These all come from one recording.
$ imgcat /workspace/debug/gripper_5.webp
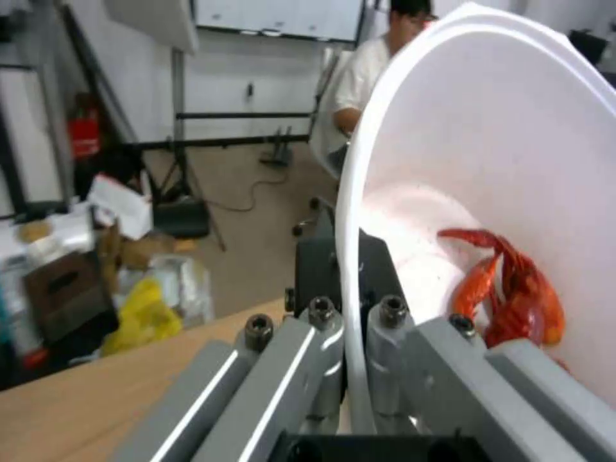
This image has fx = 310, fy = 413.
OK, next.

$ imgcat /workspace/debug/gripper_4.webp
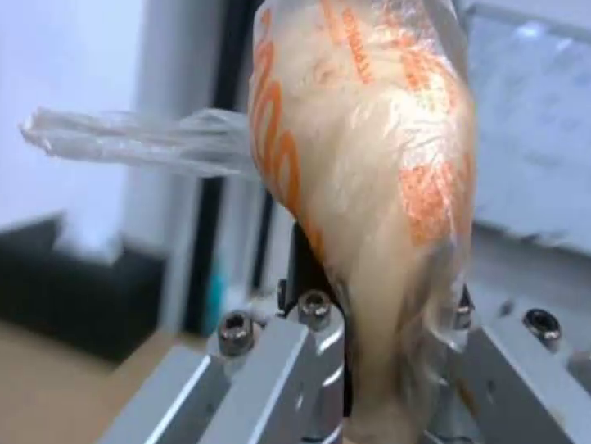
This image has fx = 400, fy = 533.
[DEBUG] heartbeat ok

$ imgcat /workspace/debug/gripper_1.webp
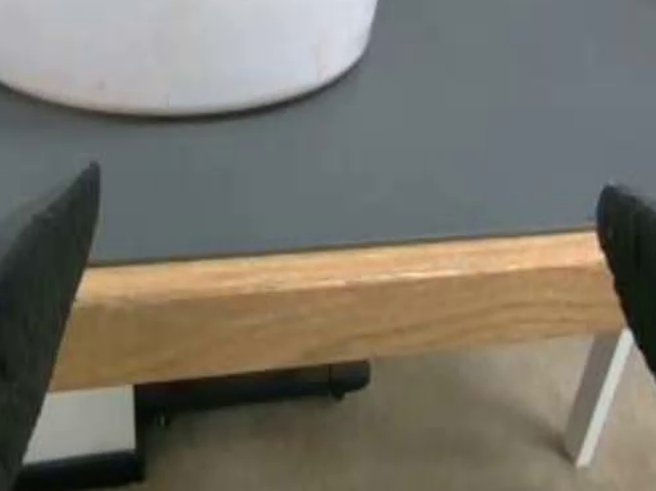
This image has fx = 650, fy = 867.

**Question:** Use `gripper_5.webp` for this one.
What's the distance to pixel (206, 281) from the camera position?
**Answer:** I'd estimate 6 feet.

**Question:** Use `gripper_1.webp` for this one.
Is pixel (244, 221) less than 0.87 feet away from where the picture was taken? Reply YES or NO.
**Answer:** YES

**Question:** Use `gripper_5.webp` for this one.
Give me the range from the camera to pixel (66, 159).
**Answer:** Estimated at 5 feet.

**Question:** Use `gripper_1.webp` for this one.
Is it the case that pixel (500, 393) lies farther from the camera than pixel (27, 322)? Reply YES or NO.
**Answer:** YES

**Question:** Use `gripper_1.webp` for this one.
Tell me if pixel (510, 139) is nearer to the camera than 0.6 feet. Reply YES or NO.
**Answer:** NO

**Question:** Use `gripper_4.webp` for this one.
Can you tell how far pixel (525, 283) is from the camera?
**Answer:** 8 feet or so.

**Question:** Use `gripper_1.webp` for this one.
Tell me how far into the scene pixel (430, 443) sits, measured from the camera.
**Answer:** Roughly 4 feet.

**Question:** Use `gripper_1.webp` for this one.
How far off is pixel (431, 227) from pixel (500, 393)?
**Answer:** I'd say 4 feet.

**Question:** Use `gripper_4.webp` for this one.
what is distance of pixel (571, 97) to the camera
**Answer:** Maybe 7 feet.

